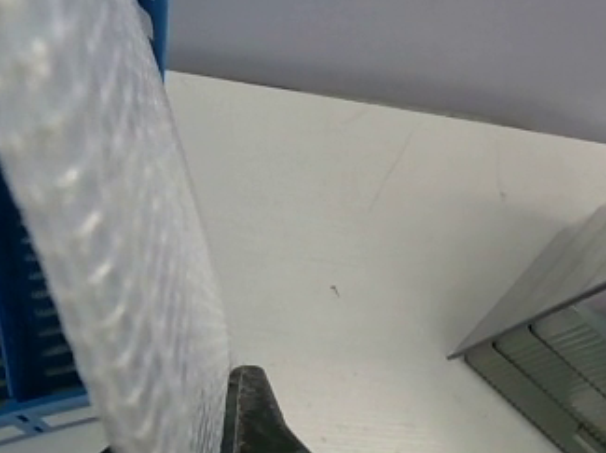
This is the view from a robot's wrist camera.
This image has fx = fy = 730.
The distance between the lens and pixel x=511, y=304 is 0.543 m.
Between pixel x=275, y=274 and pixel x=69, y=386, the one more in the foreground is pixel x=69, y=386.
Pixel x=539, y=435 sits 0.565 m from the camera.
The picture puts pixel x=420, y=137 at a depth of 0.638 m.
Measured from the camera, pixel x=358, y=312 is 0.569 m away.
Pixel x=234, y=176 has a depth from the camera of 0.587 m.
